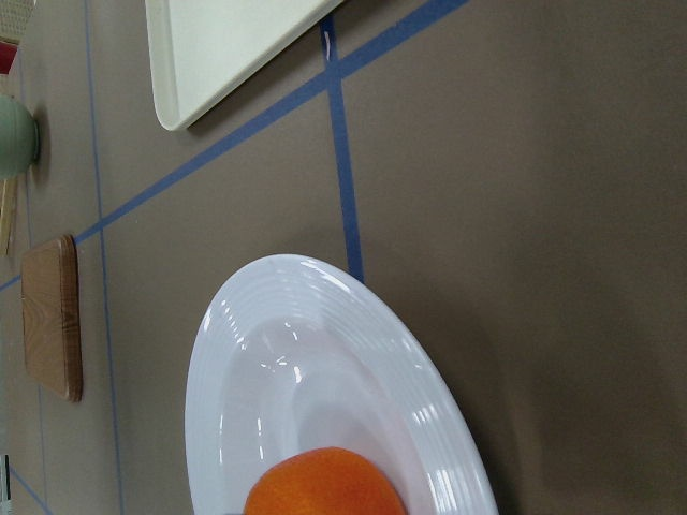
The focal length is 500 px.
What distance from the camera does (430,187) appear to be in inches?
8.16

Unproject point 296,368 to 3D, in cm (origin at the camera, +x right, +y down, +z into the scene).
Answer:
(-2.5, 5.9, 25.8)

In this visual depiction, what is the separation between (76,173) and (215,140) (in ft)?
1.184

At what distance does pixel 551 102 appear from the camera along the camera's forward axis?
16.8 cm

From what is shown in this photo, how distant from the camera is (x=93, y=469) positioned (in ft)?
1.978

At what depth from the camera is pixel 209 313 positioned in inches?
11.17

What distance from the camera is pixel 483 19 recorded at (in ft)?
0.611

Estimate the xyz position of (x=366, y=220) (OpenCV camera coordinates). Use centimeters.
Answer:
(1.0, -1.7, 23.6)

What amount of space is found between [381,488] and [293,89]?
20.7 centimetres

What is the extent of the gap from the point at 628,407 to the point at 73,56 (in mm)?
682

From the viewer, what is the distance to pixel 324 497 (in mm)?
201

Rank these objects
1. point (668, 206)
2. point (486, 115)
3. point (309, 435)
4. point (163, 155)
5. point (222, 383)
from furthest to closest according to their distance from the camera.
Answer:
point (163, 155), point (222, 383), point (309, 435), point (486, 115), point (668, 206)

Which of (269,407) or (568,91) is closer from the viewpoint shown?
(568,91)

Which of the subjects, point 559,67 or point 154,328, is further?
point 154,328

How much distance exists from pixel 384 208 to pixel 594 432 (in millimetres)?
121

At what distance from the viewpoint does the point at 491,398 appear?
0.189 m

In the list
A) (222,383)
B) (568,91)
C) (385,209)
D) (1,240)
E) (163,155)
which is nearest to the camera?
(568,91)

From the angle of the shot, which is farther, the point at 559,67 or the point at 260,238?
the point at 260,238

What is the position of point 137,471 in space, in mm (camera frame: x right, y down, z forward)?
(-203, 212, 487)

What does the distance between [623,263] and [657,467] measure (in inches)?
2.43

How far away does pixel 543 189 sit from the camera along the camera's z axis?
171 millimetres

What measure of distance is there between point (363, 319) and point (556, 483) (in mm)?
88

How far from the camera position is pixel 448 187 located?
201mm
